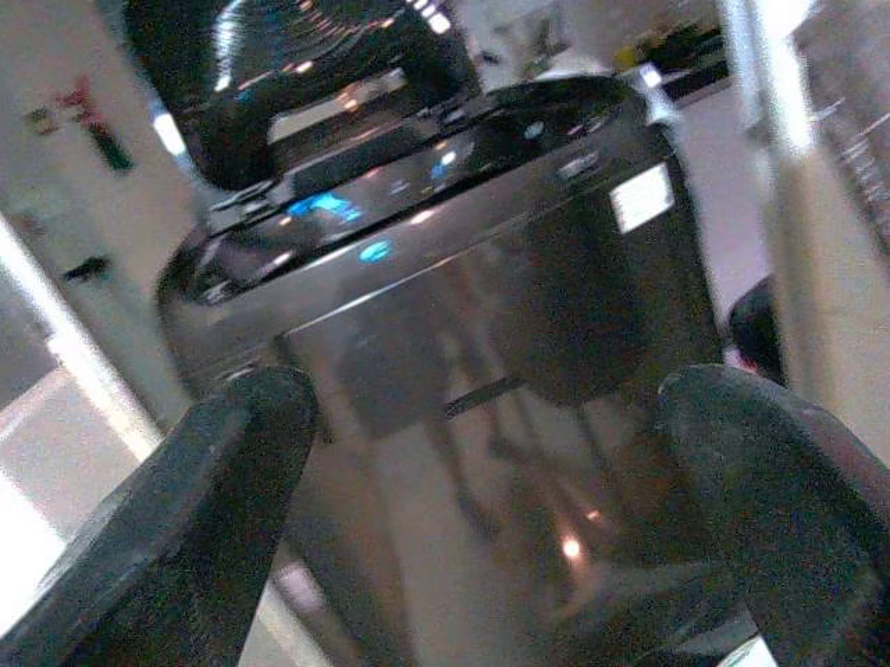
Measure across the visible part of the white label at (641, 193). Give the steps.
True size ≈ 4.8 cm
Opposite edges: (633, 177), (653, 217)
Size in pixels = √((653 − 633)² + (217 − 177)²) = 45 px
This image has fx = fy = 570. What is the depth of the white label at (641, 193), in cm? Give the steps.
Depth = focal length × true size ÷ size in pixels = 570 × 4.8 ÷ 45 = 60.8 cm
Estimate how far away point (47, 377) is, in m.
0.43
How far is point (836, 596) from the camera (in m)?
0.06
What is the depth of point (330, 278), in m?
0.52
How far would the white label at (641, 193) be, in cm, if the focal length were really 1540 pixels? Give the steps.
Depth = focal length × true size ÷ size in pixels = 1540 × 4.8 ÷ 45 = 164.3 cm
